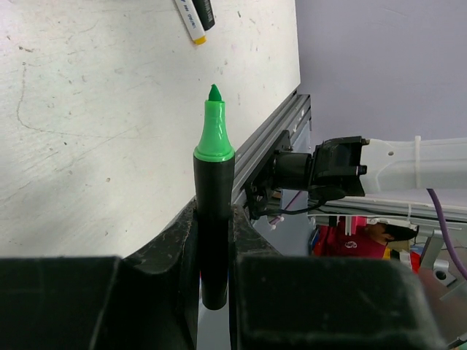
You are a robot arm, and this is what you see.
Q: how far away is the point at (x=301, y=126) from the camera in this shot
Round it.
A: 66 centimeters
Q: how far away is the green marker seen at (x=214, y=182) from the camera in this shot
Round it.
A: 11 centimeters
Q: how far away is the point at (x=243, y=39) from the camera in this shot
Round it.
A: 36 centimeters
